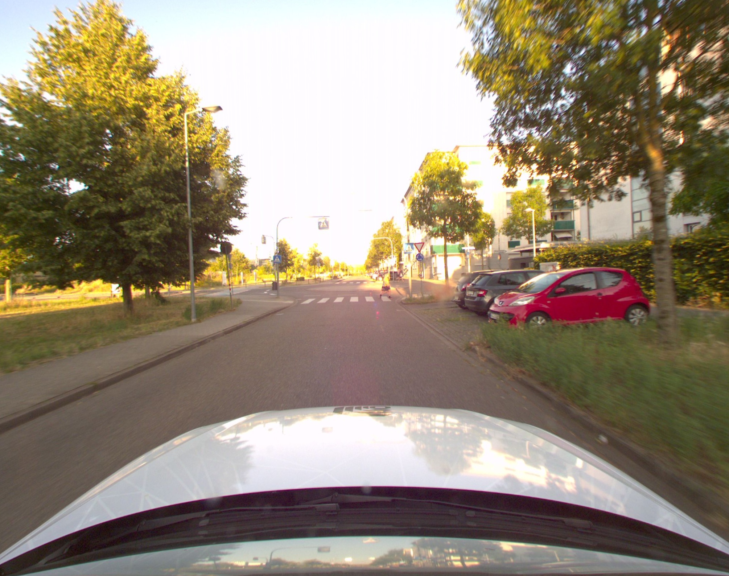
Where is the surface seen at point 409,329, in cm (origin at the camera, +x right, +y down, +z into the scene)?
(126, 114, 1000)

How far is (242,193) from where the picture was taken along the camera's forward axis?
44.6 feet

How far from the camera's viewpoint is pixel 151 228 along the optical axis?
35.8 ft

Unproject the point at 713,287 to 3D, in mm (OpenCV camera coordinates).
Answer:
(9559, -38, 9864)

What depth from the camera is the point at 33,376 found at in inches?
219

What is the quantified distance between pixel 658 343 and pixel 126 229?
12.7 m

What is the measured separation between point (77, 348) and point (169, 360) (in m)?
2.25

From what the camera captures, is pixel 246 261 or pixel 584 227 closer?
pixel 584 227

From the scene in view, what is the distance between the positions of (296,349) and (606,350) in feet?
17.7

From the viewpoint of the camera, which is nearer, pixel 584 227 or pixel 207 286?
pixel 584 227

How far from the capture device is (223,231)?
584 inches

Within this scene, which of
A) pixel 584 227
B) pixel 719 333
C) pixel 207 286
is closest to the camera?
pixel 719 333

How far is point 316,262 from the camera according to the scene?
5679 cm

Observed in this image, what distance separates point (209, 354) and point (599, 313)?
342 inches

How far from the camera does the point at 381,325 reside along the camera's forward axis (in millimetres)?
10897

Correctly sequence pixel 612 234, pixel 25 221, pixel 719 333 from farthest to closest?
1. pixel 612 234
2. pixel 25 221
3. pixel 719 333

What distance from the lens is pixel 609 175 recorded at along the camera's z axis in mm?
6661

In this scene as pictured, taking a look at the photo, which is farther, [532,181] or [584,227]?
[584,227]

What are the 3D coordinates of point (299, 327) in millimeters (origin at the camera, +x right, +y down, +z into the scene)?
(-2014, 1187, 10772)

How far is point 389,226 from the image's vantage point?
2082 inches

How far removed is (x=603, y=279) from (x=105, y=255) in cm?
1492

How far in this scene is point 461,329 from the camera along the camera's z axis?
9.47 meters

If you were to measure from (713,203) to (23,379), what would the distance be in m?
19.4
